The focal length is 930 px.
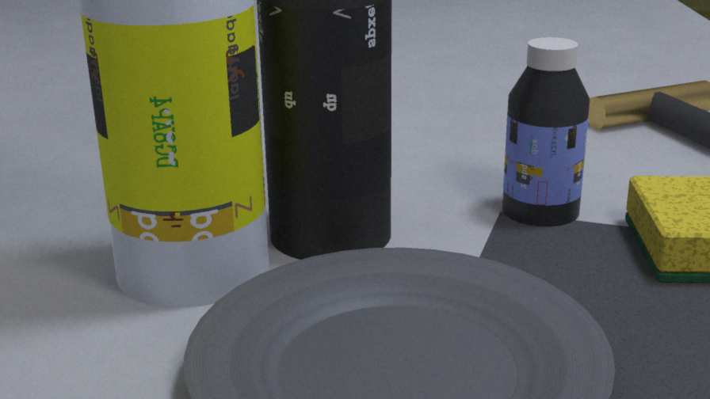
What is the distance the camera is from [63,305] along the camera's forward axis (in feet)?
1.676

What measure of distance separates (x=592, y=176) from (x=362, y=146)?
0.217 metres

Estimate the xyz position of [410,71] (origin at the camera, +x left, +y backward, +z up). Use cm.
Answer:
(-5.4, -91.7, 12.6)

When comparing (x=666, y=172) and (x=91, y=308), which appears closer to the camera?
(x=91, y=308)

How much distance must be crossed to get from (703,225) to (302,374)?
243mm

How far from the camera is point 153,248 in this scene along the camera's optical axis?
1.619 feet

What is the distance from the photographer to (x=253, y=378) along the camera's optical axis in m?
0.429

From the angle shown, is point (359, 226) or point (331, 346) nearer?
point (331, 346)

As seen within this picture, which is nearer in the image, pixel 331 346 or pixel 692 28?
pixel 331 346

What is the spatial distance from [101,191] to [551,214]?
30.9 cm

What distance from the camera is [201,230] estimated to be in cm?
49.0

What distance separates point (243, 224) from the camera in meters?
0.505

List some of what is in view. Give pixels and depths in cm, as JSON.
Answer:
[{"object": "bottle", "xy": [546, 137], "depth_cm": 56.7}]

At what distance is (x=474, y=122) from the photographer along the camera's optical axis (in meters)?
0.777

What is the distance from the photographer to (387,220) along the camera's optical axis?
1.858 feet

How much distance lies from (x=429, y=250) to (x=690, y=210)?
0.153 m

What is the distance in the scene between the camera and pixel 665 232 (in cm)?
51.3

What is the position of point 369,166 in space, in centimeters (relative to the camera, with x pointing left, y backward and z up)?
(-0.8, -53.7, 1.9)
